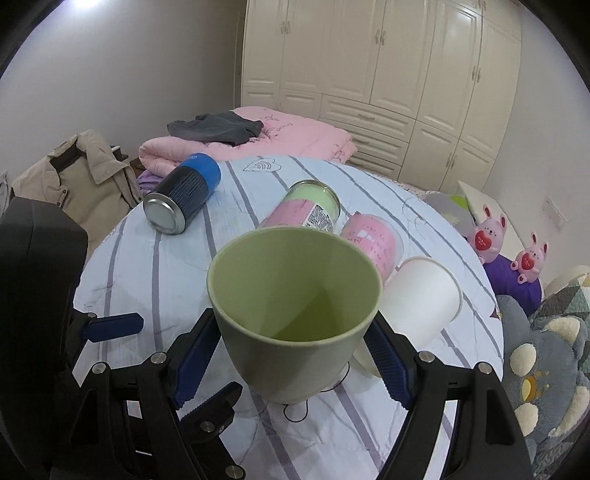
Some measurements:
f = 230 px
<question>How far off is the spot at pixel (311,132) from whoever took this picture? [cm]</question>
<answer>114.1cm, roughly.</answer>
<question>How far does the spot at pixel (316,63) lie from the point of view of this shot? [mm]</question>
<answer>About 1383mm.</answer>
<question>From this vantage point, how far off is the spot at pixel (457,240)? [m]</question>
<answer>Estimated at 0.297m.</answer>
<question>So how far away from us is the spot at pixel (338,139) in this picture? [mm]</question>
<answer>1212mm, roughly.</answer>
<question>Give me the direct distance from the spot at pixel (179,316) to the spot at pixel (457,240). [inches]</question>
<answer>Best guess: 15.5in.</answer>
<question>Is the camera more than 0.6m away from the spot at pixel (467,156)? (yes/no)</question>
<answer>yes</answer>
